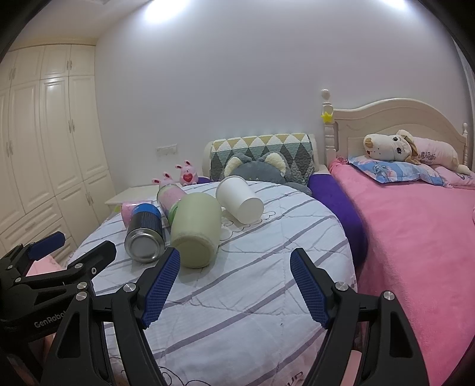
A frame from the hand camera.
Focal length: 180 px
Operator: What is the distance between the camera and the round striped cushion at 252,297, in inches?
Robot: Looks like 6.9 inches.
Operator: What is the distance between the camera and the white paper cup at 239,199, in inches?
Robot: Looks like 12.0 inches.
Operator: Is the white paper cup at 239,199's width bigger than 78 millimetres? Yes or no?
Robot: No.
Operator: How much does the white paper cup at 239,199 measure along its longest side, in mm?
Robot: My estimate is 106 millimetres.
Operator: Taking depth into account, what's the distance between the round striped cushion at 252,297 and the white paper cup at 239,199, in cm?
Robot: Approximately 16.8 centimetres.
